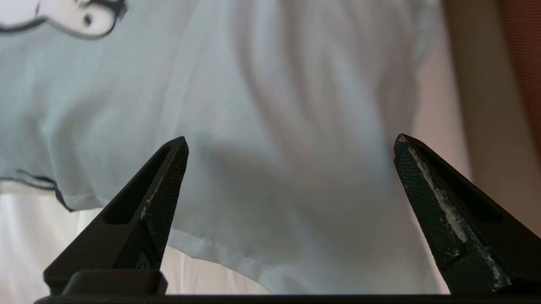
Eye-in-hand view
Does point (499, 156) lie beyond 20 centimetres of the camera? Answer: yep
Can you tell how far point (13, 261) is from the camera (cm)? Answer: 31.6 centimetres
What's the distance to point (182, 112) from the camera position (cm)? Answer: 15.1 centimetres
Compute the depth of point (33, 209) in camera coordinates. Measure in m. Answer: 0.332 metres
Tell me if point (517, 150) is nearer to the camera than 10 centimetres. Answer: nope
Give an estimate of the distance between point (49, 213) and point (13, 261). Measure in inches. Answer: 2.4 inches
